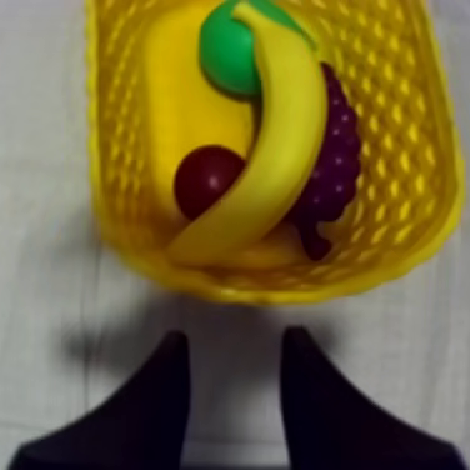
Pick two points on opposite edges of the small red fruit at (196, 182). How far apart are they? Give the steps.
Actual size: about 4.3 cm
Opposite edges: (176, 203), (229, 150)
Apparent size = sqrt((229 - 176)^2 + (203 - 150)^2) = 75 px
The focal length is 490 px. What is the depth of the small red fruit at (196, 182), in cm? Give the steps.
Depth = focal length * actual size / apparent size = 490 * 4.3 / 75 = 28.1 cm
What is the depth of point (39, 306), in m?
0.288
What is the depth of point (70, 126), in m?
0.301
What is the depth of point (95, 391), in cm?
28.8
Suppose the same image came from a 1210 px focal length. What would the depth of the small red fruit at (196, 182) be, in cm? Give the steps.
Depth = focal length * actual size / apparent size = 1210 * 4.3 / 75 = 69.4 cm
